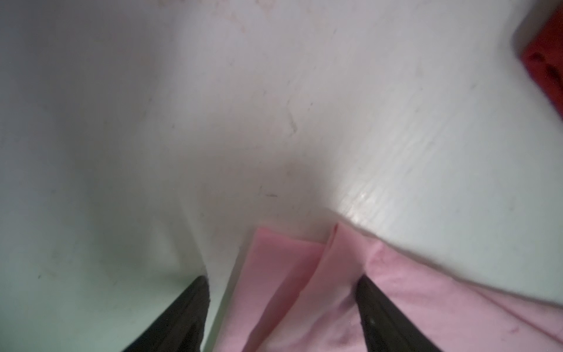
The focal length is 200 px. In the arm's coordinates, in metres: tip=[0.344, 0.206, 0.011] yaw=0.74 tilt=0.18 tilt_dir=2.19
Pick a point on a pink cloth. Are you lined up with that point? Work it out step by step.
Pink cloth: at (292, 308)
Going straight down, the gripper lands at: (283, 286)
Error right in the picture ≈ 0.005 m
Error up in the picture ≈ -0.008 m
Picture right, in the arm's axes = (cos(yaw), sin(yaw)) = (cos(0.74), sin(0.74)) = (0.738, 0.674)
Picture up, in the arm's axes = (-sin(yaw), cos(yaw)) = (-0.674, 0.738)
Move = error right × picture right + error up × picture up = 0.005 × (0.738, 0.674) + (-0.008) × (-0.674, 0.738) = (0.009, -0.003) m
New position = tip + move = (0.344, 0.206) + (0.009, -0.003) = (0.353, 0.203) m
Length of the move = √(0.009² + (-0.003)²) = 0.009 m
Lined up (within 0.02 m)? 0.009 < 0.02, so yes
